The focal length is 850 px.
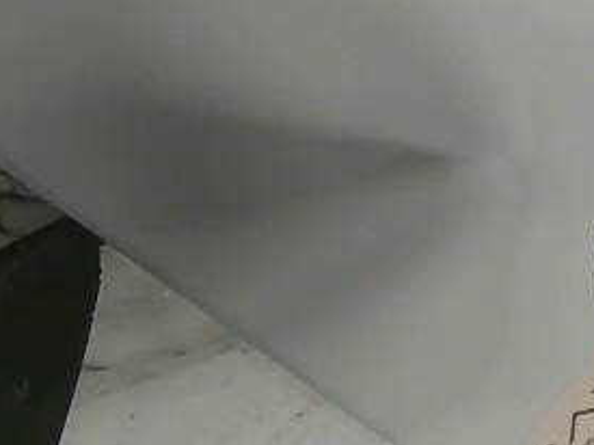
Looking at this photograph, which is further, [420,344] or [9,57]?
[420,344]

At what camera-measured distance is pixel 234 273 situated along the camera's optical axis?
6.39 inches

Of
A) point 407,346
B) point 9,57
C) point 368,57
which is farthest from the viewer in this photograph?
point 407,346

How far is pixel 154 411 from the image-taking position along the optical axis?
18.5 centimetres

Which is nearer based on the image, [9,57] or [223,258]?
[9,57]

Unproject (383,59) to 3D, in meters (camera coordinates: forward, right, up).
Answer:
(0.155, 0.016, 0.030)

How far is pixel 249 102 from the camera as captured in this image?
15.1 centimetres

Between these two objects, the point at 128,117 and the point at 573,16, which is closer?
the point at 128,117

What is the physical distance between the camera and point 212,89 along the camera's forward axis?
148 mm

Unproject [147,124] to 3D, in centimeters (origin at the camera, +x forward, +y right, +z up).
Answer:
(14.6, -2.5, 1.7)

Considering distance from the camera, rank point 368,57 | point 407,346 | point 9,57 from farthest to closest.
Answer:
point 407,346
point 368,57
point 9,57

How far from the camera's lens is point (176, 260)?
15.6 centimetres

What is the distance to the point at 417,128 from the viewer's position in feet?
0.537

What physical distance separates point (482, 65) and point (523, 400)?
87 mm

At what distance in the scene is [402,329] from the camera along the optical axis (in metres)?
0.183

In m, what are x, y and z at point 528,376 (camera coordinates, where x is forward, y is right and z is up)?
(0.203, 0.056, -0.037)

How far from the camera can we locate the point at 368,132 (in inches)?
6.32

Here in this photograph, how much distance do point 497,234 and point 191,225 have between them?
0.068 metres

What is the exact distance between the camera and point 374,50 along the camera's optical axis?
0.154 m

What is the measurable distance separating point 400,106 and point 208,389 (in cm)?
7.4

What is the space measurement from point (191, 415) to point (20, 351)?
70 mm

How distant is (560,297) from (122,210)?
0.105 metres

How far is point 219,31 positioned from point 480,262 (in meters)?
0.079
